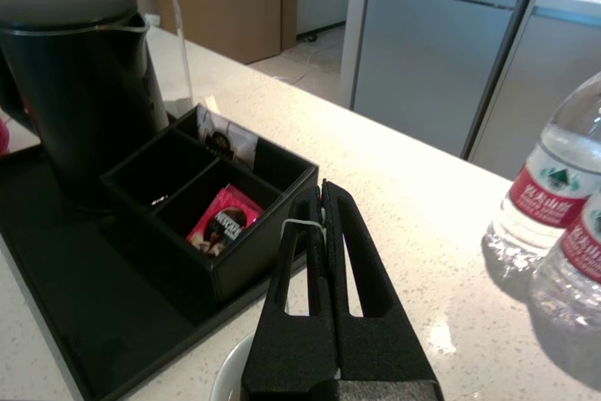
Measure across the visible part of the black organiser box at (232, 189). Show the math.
Physical span ~ 14.4 cm
Opposite edges: (153, 250), (286, 149)
Span in the image = sqrt((286 - 153)**2 + (250 - 149)**2) = 167 px
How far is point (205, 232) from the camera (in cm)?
33.2
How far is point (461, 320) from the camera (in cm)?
31.0
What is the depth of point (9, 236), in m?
0.365
